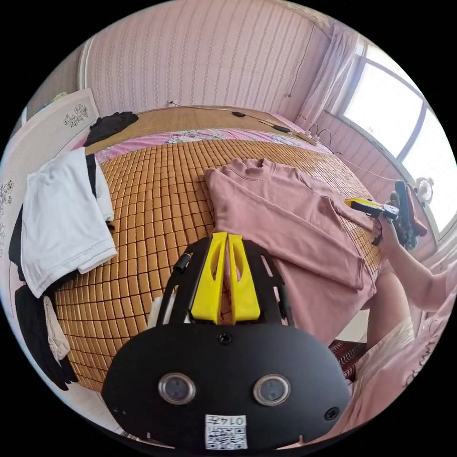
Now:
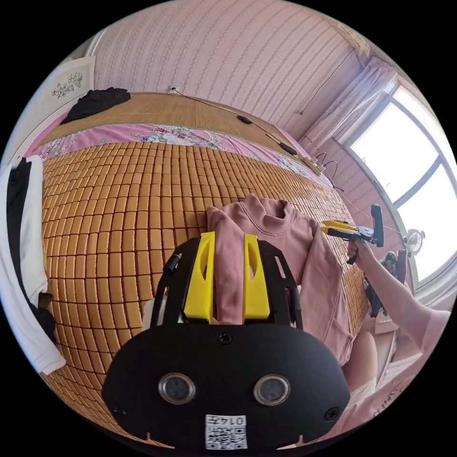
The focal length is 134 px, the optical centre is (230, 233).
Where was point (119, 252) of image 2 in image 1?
[168, 195]
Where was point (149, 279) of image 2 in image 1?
[188, 205]
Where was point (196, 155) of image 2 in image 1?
[206, 145]
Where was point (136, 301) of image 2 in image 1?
[180, 216]
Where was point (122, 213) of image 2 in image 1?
[166, 179]
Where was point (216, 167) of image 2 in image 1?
[221, 150]
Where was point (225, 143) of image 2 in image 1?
[225, 134]
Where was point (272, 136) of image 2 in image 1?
[265, 121]
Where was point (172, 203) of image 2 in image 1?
[196, 171]
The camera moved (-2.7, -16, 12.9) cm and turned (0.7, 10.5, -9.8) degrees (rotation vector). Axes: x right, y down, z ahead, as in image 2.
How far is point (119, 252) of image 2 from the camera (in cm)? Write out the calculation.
Match in image 1: (168, 195)
Lens distortion: too large to triangulate
Depth ≈ 17.1 cm
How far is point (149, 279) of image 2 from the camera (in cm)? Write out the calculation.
Match in image 1: (188, 205)
Lens distortion: too large to triangulate
Depth ≈ 17.7 cm
